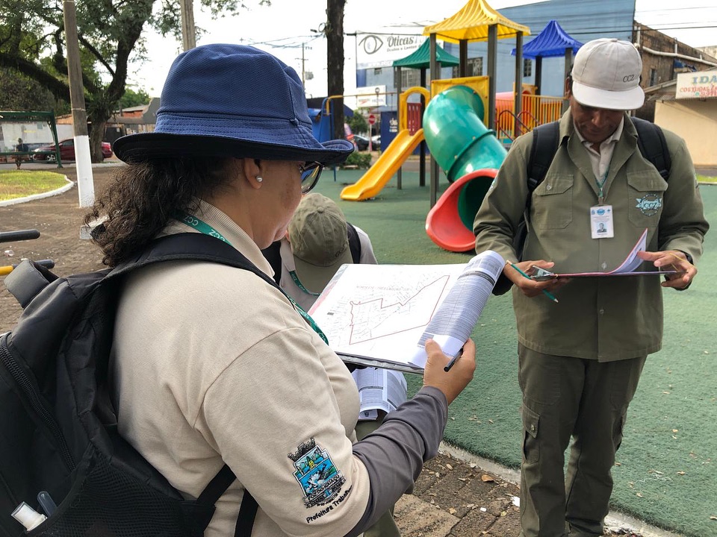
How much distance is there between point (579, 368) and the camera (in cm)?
225

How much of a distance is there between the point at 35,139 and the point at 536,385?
25874 mm

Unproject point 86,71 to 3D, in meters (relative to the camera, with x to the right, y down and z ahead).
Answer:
(-15.54, -11.23, 32.50)

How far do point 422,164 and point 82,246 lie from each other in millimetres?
10561

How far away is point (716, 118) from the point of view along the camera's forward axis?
21281 mm

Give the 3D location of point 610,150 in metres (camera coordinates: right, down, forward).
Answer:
(0.97, -0.46, 2.20)

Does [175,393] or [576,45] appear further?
[576,45]

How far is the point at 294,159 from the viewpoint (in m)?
1.13

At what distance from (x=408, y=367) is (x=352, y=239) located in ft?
4.46

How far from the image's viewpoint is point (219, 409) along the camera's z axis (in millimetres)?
883

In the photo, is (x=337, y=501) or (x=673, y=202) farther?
(x=673, y=202)

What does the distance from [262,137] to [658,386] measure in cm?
346

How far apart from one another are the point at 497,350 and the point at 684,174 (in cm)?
232

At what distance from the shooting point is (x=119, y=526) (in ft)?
3.12

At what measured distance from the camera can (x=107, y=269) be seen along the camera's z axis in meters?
1.17

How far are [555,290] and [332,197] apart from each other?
12.4 m

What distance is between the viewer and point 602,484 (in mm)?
2318

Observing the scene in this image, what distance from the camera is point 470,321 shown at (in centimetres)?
129

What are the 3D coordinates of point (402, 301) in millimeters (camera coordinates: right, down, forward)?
(117, 89, 1528)

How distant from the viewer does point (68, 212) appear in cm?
1181

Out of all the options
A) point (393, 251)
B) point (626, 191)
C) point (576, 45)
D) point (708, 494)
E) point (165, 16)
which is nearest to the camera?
point (626, 191)

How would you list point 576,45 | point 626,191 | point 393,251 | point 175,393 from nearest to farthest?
point 175,393 < point 626,191 < point 393,251 < point 576,45

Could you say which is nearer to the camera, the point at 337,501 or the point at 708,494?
the point at 337,501
